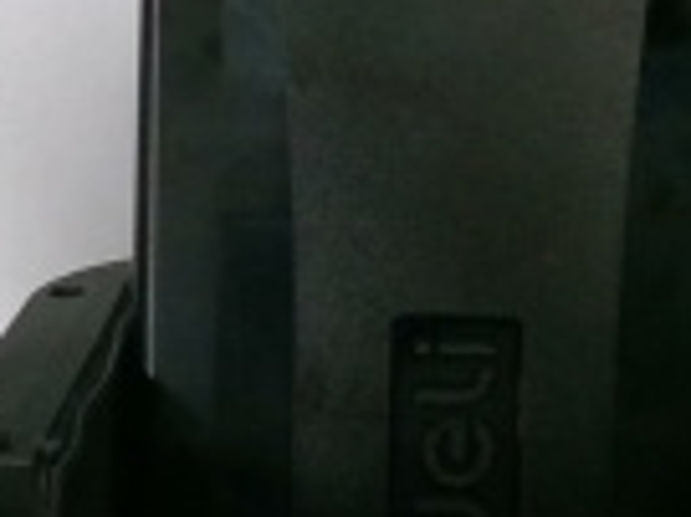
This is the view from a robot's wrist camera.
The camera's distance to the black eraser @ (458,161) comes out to 8 centimetres.
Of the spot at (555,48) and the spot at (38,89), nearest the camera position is the spot at (555,48).
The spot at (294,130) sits 8 centimetres from the camera.
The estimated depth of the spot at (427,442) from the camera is 7 centimetres.
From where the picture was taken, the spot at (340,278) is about 8 centimetres away.
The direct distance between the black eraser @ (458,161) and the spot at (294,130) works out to 1 centimetre.
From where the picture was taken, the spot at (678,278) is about 8 centimetres away.
